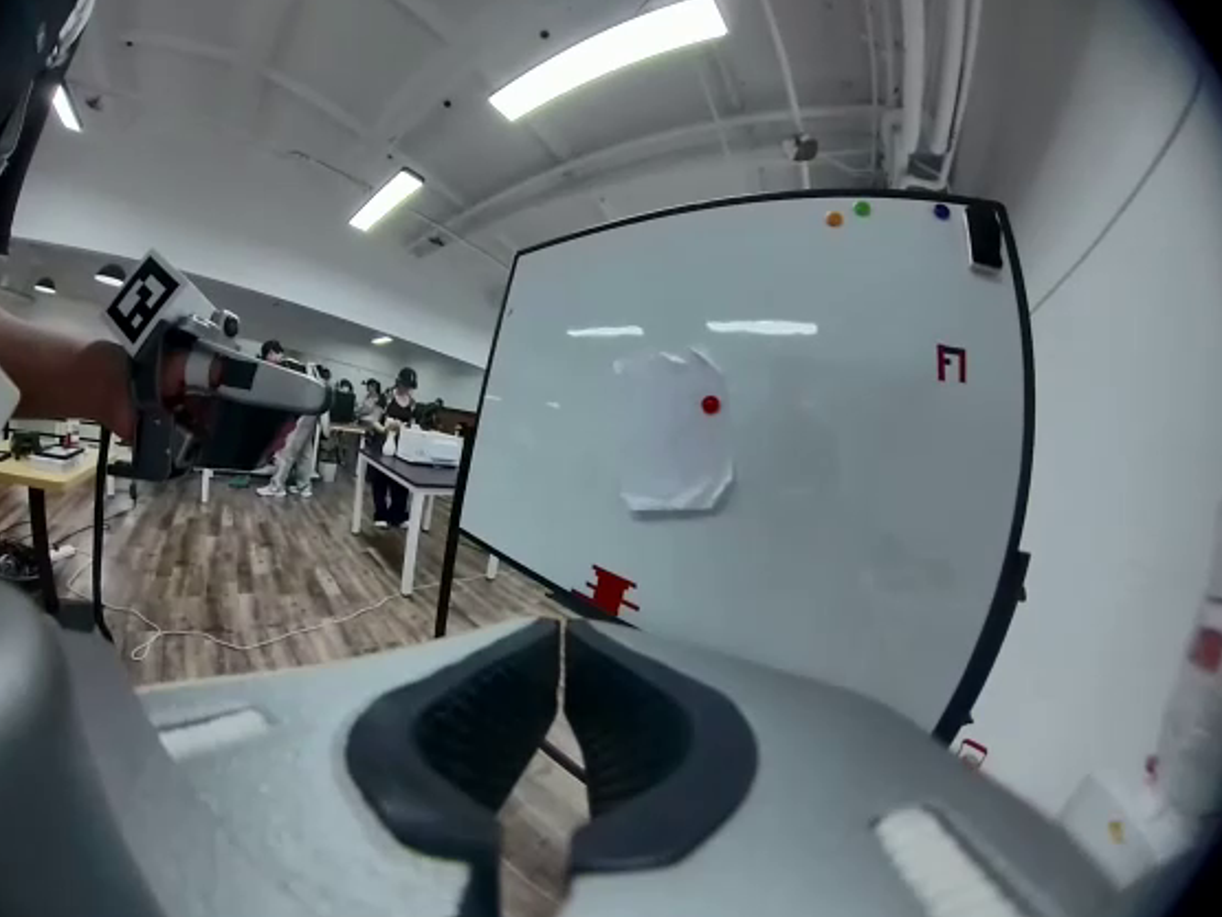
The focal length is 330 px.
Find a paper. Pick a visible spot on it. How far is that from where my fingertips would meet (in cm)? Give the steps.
Where the fingertips would meet: at (543, 613), depth ≈ 10.7 cm
Paper: at (678, 456), depth ≈ 58.7 cm
Ahead = object depth - fingertip depth = 58.7 - 10.7 = 48.0 cm
Right of the fingertips ≈ 21.3 cm
Down from the fingertips ≈ -5.4 cm
Total distance = √(ahead² + right² + down²) = √(48.0² + 21.3² + (-5.4)²) = 52.8 cm
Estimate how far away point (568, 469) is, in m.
0.75
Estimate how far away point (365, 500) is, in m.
3.54
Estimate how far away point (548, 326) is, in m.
0.85
